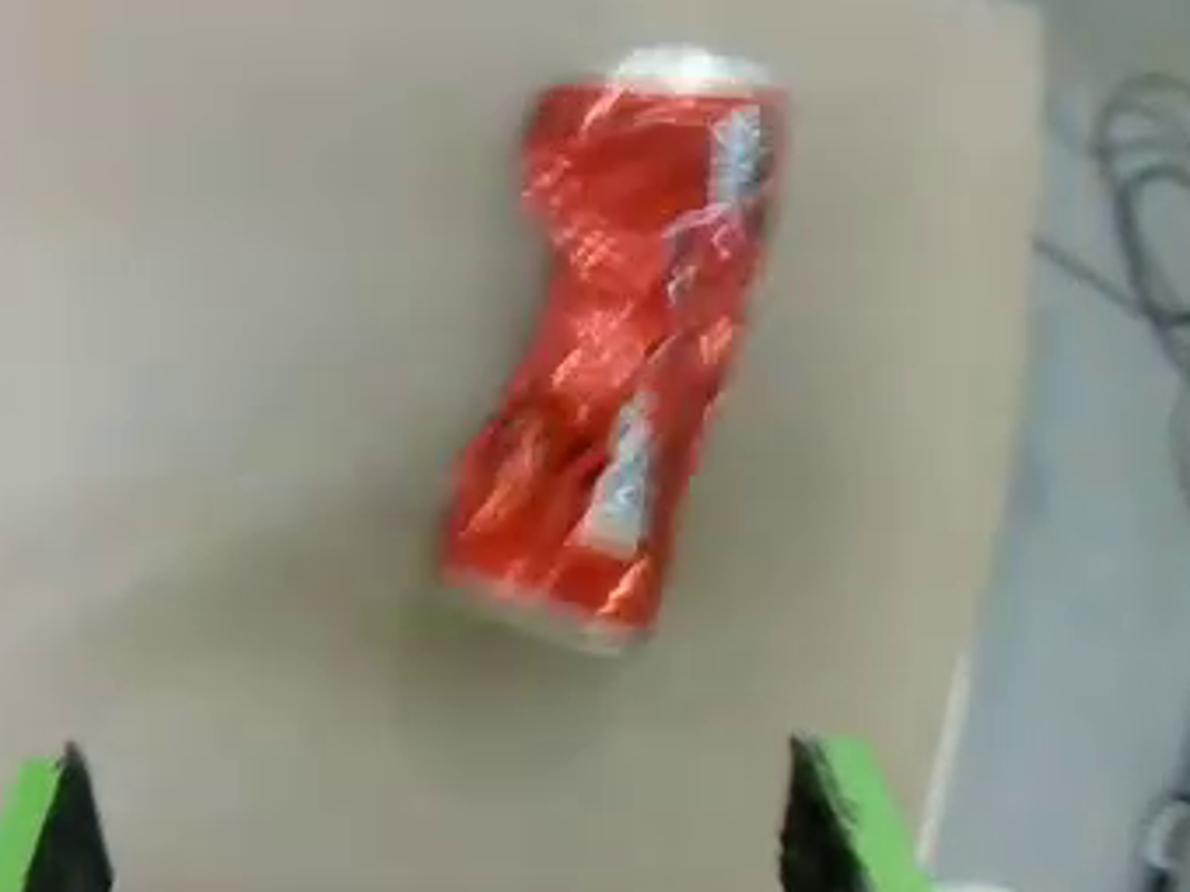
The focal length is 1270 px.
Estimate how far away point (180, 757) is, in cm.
30.1
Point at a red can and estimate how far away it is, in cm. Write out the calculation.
Location: (617, 362)
Edges: (557, 620), (672, 65)
Span in pixels = sqrt((672 - 557)^2 + (620 - 65)^2) = 567 px
Real span ≈ 11.9 cm
Depth = focal length * real span / span in pixels = 1270 * 11.9 / 567 = 26.7 cm
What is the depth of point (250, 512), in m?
0.298
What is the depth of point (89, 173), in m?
0.290
